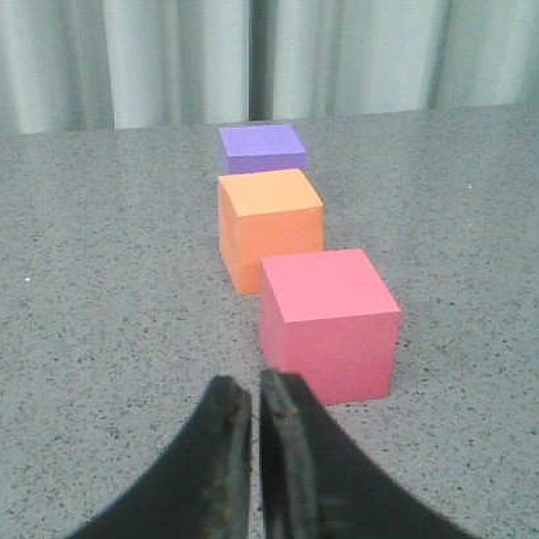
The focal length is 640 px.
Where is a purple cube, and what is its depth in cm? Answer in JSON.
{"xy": [271, 146], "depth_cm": 49.2}
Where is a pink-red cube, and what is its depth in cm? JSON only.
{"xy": [328, 322], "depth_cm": 31.1}
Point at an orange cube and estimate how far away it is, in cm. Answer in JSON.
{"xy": [268, 208], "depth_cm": 40.0}
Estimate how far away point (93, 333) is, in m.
0.392
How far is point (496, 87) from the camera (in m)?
0.778
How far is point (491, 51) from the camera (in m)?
0.759
